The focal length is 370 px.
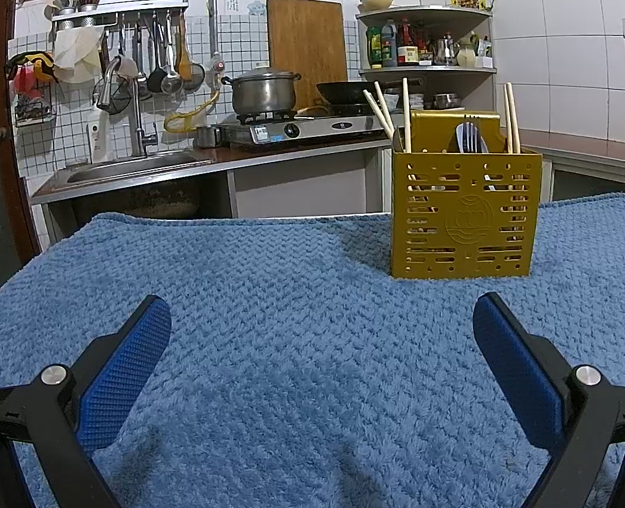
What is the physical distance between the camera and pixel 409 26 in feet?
5.23

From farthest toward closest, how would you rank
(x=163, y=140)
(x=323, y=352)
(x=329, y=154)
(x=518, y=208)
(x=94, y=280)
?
(x=163, y=140), (x=329, y=154), (x=94, y=280), (x=518, y=208), (x=323, y=352)

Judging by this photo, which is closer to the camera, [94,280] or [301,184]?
[94,280]

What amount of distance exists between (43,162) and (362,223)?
1.41 m

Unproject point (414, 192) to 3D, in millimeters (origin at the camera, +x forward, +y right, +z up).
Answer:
(331, 95, 55)

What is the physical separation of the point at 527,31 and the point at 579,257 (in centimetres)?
165.5

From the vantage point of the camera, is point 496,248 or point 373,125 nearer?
point 496,248

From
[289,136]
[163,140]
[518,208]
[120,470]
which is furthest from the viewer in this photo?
[163,140]

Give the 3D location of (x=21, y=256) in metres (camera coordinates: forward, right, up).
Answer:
(1.267, -1.282, -0.070)

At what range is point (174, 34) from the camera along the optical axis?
1257mm

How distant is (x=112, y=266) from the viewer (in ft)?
1.35

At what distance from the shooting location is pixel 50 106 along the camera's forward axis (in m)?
1.14

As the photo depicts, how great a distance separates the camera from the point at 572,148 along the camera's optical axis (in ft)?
3.33

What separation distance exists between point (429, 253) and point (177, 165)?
0.89 metres

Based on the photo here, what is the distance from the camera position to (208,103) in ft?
4.78

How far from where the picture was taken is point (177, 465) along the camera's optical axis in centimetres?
17.7

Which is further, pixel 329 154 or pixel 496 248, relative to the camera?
pixel 329 154

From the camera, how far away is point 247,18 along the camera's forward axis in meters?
1.42

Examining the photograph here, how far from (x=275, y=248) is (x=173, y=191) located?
0.77 metres

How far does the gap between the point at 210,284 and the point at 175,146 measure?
4.206ft

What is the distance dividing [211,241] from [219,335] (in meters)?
0.21

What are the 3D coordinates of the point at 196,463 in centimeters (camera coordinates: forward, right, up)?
(18.0, -6.5, -12.2)

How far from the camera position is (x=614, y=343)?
22.1cm
